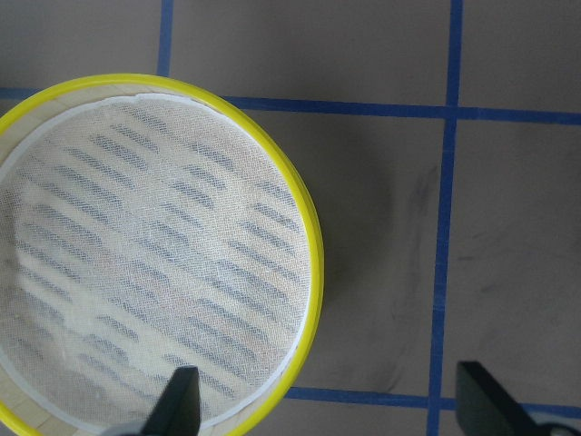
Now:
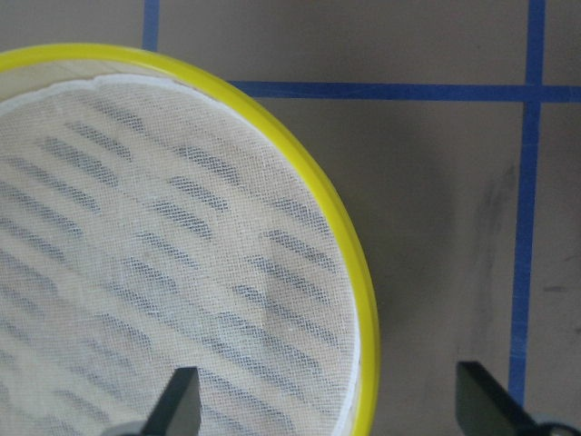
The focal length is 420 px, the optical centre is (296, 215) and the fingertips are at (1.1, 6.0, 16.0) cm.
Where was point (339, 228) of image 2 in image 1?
[300, 202]
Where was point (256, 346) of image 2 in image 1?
[243, 283]
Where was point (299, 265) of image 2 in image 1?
[273, 227]
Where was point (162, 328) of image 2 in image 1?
[177, 270]
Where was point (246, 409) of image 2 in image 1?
[235, 327]
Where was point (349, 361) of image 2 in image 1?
[307, 292]
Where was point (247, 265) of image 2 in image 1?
[238, 227]
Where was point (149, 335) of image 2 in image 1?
[168, 275]
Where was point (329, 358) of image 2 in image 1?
[293, 290]
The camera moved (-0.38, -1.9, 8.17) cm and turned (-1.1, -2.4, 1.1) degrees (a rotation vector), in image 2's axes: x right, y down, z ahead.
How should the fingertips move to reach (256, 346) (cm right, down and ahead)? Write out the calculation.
Match in image 1: (243, 283)
Lens distortion: small
Without the rotation = (243, 283) rotated by (1.1, 2.4, -1.1) degrees = (262, 275)
Parallax in y = 275 - 346 = -71 px
Pixels from centre = 275 - 215 = 60 px
Depth = (focal length * move down - pixels from centre * move ahead) / parallax = (420 * (-1.9) - 60 * 8.17) / (-71) = (-798 - 490.2) / (-71) = -1288.2 / (-71) = 18.1 cm
Right of the camera = (x - centre x) * depth / focal length = (256 - 296) * 18.1 / 420 = -1.7 cm
Down from the camera = (y - centre y) * depth / focal length = (346 - 215) * 18.1 / 420 = 5.6 cm
From the fingertips = (right, down, depth) - fingertips = (-1.7, 5.6, 18.1) - (1.1, 6.0, 16.0) = (-2.8, -0.4, 2.1) cm
Between the fingers? no
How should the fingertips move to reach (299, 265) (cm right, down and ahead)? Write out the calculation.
Match in image 1: (273, 227)
Lens distortion: small
Without the rotation = (273, 227) rotated by (1.1, 2.4, -1.1) degrees = (291, 219)
Parallax in y = 219 - 265 = -46 px
Pixels from centre = 219 - 215 = 4 px
Depth = (focal length * move down - pixels from centre * move ahead) / parallax = (420 * (-1.9) - 4 * 8.17) / (-46) = (-798 - 32.68) / (-46) = -830.68 / (-46) = 18.1 cm
Right of the camera = (x - centre x) * depth / focal length = (299 - 296) * 18.1 / 420 = 0.1 cm
Down from the camera = (y - centre y) * depth / focal length = (265 - 215) * 18.1 / 420 = 2.2 cm
From the fingertips = (right, down, depth) - fingertips = (0.1, 2.2, 18.1) - (1.1, 6.0, 16.0) = (-1.0, -3.8, 2.1) cm
Between the fingers? no
